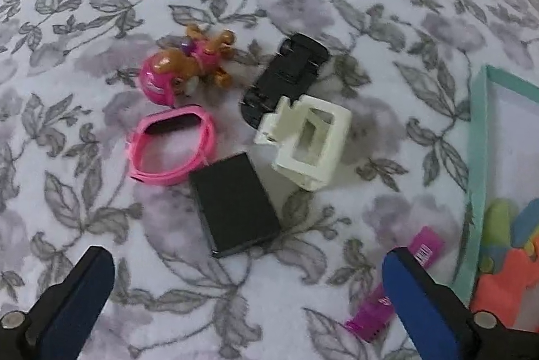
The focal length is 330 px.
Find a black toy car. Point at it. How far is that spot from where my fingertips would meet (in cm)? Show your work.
Where the fingertips would meet: pixel (245, 243), depth ≈ 13.1 cm
Black toy car: pixel (294, 69), depth ≈ 21.7 cm
Forward = object depth − fingertip depth = 21.7 − 13.1 = 8.6 cm
Right of the fingertips ≈ 3.2 cm
Down from the fingertips ≈ -9.4 cm
Total distance = √(forward² + right² + down²) = √(8.6² + 3.2² + (-9.4)²) = 13.1 cm
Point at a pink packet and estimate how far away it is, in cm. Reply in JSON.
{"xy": [375, 313], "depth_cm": 16.8}
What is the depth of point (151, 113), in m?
0.244
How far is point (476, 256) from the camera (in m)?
0.155
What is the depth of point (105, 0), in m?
0.310
